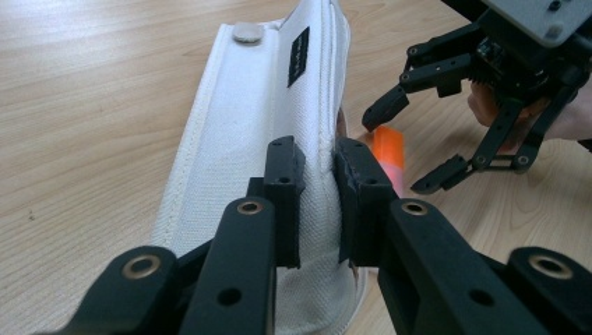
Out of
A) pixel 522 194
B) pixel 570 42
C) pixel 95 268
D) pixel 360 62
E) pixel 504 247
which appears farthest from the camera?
pixel 360 62

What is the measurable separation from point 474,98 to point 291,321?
234 mm

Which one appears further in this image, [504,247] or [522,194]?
[522,194]

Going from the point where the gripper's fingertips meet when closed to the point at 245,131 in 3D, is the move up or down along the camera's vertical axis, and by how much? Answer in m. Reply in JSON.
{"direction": "up", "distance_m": 0.026}

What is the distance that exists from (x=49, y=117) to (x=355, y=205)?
203mm

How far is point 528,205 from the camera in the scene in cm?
27.3

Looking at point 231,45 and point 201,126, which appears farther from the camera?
point 231,45

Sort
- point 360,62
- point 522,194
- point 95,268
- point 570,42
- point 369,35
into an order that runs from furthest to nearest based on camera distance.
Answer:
point 369,35, point 360,62, point 522,194, point 570,42, point 95,268

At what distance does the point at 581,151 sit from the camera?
356mm

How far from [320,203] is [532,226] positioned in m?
0.254

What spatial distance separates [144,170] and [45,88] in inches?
3.58

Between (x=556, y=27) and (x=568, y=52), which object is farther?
(x=568, y=52)

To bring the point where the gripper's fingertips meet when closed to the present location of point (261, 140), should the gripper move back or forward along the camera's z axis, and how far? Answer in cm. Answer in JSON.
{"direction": "forward", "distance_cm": 9.2}

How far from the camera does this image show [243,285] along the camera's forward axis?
5.3cm

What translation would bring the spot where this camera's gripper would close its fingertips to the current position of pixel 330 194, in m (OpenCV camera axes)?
(0.002, 0.007, -0.009)

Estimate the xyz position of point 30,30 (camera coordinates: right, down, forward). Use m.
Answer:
(-0.196, -0.102, 0.222)

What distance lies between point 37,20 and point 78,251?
19.3 cm

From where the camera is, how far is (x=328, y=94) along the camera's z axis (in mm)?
137

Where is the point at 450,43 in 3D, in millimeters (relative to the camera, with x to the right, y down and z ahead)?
(113, -91, 220)

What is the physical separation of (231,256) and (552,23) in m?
0.198

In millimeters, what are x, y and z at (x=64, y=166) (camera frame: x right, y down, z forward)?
(-133, -1, 173)

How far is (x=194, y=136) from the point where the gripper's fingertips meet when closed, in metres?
0.120

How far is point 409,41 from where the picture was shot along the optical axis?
0.391 m

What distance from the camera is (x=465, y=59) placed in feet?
0.695

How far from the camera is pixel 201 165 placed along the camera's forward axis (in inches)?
7.49

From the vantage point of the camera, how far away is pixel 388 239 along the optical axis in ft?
0.255

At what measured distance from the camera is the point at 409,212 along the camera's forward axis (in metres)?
0.074
